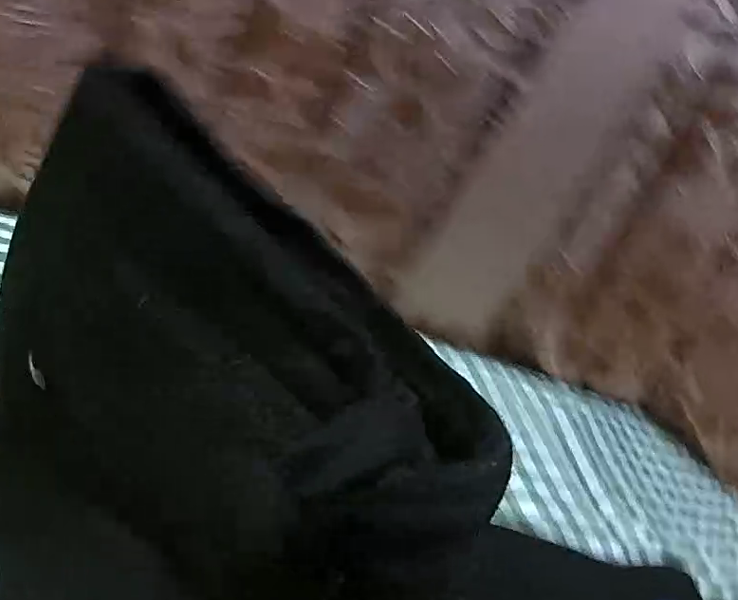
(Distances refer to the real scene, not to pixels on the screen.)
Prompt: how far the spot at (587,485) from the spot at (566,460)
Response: 31 millimetres

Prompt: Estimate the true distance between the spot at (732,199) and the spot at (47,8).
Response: 665 millimetres

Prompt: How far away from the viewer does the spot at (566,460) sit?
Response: 505 millimetres

